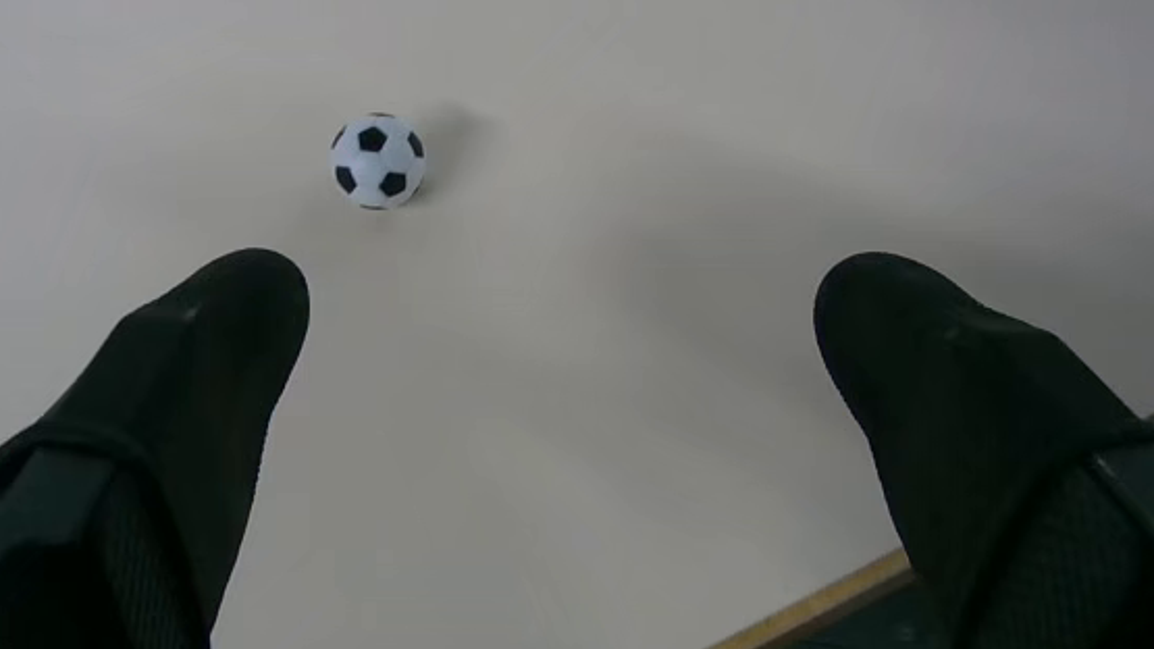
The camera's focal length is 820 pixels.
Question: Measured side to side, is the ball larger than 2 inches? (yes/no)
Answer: no

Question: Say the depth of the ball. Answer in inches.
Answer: 7.8 inches

